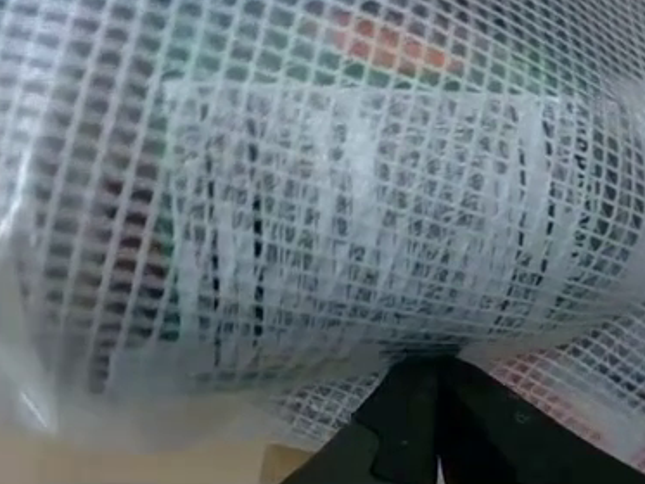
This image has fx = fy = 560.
The point at (391,139) is how far from the point at (344,158)? [mm]
9 millimetres
The point at (365,180) is how far from the point at (410,413)?
A: 78 millimetres B: 40 millimetres C: 152 millimetres D: 295 millimetres
B: 40 millimetres
The point at (353,453) is how far from the point at (495,400)?
A: 13 millimetres B: 7 millimetres C: 25 millimetres D: 50 millimetres
C: 25 millimetres
Give me the depth of the point at (467,194).
A: 97 millimetres B: 24 millimetres C: 48 millimetres D: 196 millimetres
A: 97 millimetres
Determine whether the point at (495,400) is positioned at a distance of less than 200 millimetres from the camera.
A: Yes B: No
A: Yes
Under 50 millimetres from the camera, the point at (391,139)?
A: Yes B: No
B: No
Okay, the point at (410,413) versus the point at (344,158): which one's closer to the camera?
A: the point at (410,413) B: the point at (344,158)
A: the point at (410,413)
Is the gap between the camera and the point at (353,453) smaller than 110 millimetres?
A: Yes B: No
A: Yes
